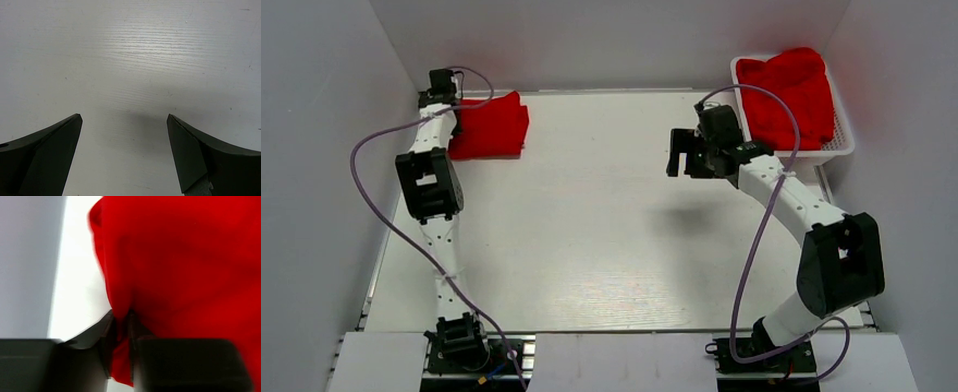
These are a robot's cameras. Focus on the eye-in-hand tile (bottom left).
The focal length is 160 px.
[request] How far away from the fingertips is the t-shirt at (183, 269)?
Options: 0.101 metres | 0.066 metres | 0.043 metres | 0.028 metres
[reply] 0.066 metres
